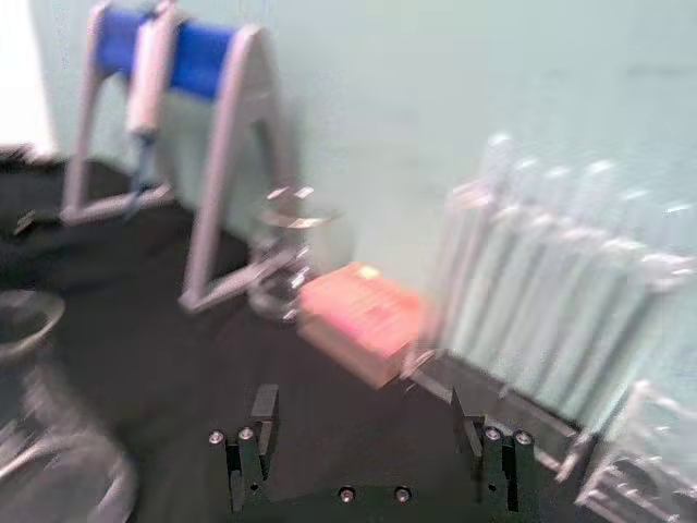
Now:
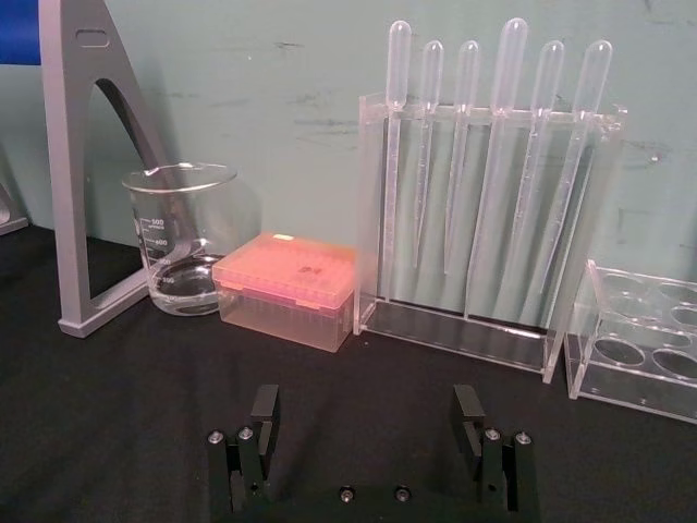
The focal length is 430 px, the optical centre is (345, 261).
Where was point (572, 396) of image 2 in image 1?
[578, 501]
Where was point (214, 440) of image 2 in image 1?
on the gripper
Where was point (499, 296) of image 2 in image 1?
[547, 382]
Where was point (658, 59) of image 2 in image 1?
out of view
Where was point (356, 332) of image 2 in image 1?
[402, 376]
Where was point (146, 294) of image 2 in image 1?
[248, 288]
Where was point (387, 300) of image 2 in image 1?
[442, 351]
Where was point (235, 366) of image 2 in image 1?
[298, 374]
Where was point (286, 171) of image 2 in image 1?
[384, 218]
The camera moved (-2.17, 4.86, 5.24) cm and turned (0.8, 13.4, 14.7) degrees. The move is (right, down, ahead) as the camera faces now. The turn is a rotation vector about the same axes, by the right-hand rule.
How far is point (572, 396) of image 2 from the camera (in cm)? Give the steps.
In image 1: (578, 501)
Lens distortion: small
With the camera's turn undone = (578, 501) rotated by (-0.8, -13.4, -14.7) degrees = (509, 435)
Parallax in x = 509 − 572 = -63 px
Pixels from centre = 509 − 345 = 164 px
Depth = (focal length × move right − pixels from centre × move ahead) ÷ parallax = (430 × (-2.17) − 164 × 5.24) ÷ (-63) = (-933.1 − 859.36) ÷ (-63) = -1792.46 ÷ (-63) = 28.5 cm
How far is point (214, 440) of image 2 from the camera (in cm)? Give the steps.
In image 1: it moves with the camera, so can't triangulate
Depth by eye ≈ 13.7 cm
